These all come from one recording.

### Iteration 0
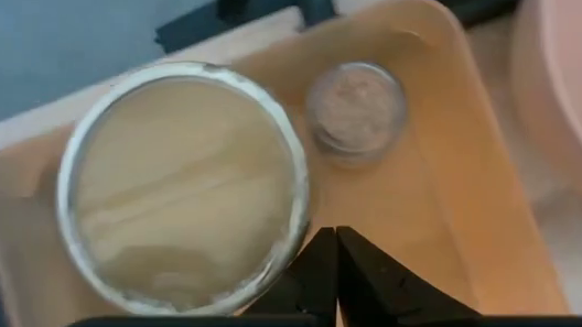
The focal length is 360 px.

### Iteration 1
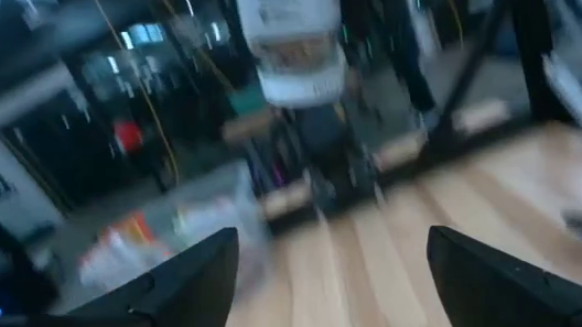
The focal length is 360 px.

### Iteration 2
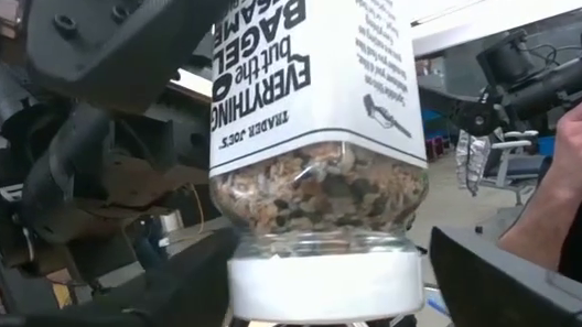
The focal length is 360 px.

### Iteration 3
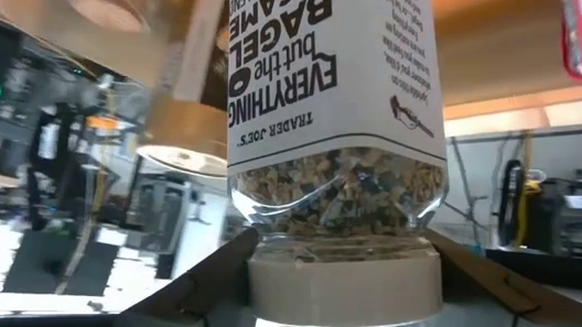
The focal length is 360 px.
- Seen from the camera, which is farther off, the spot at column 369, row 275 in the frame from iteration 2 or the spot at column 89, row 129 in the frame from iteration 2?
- The spot at column 89, row 129 in the frame from iteration 2
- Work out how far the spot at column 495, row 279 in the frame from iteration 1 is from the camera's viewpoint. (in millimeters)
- About 73 millimetres
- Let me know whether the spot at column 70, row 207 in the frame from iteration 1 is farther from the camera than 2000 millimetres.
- Yes
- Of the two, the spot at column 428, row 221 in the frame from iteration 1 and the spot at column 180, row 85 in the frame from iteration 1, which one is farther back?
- The spot at column 180, row 85 in the frame from iteration 1
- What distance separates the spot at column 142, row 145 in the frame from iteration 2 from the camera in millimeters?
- About 138 millimetres
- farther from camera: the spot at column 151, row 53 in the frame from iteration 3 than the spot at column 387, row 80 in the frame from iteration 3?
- Yes
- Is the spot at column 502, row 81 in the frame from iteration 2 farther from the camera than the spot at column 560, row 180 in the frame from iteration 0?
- Yes
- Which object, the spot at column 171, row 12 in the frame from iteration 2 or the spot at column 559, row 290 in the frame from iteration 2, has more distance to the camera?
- The spot at column 171, row 12 in the frame from iteration 2
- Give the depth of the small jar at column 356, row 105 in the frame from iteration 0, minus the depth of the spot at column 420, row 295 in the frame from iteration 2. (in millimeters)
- 55 millimetres
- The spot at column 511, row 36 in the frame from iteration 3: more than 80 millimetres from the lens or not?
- Yes
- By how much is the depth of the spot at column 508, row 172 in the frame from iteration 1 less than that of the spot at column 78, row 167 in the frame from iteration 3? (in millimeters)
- 2203 millimetres
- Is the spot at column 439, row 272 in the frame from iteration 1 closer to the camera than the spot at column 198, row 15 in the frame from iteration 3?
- Yes
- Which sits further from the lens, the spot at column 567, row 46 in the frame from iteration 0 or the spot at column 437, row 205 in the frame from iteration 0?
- The spot at column 437, row 205 in the frame from iteration 0
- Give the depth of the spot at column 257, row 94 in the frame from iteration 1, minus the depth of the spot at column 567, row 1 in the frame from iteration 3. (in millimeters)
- 1974 millimetres
